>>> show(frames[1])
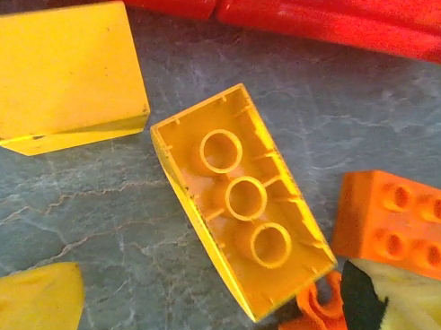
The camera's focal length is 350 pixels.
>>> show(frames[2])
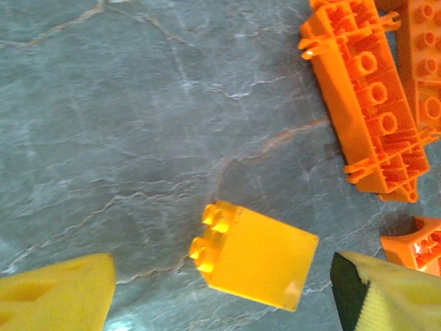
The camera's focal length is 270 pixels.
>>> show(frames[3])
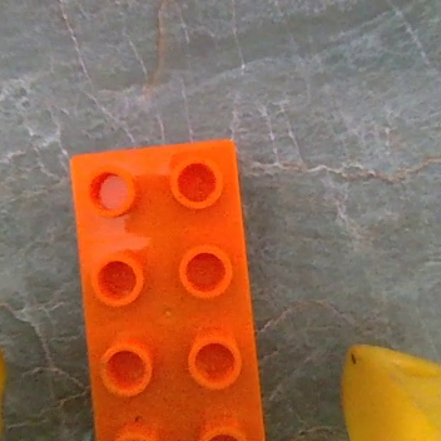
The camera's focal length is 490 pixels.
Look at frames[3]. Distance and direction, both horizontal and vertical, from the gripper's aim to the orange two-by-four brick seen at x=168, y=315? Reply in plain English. You'd go 1 millimetre to the left and 14 millimetres up.
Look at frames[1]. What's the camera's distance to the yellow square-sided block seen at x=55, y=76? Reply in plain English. The yellow square-sided block seen at x=55, y=76 sits about 89 millimetres away.
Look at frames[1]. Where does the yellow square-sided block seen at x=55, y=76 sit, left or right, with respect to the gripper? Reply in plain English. Confirmed: left.
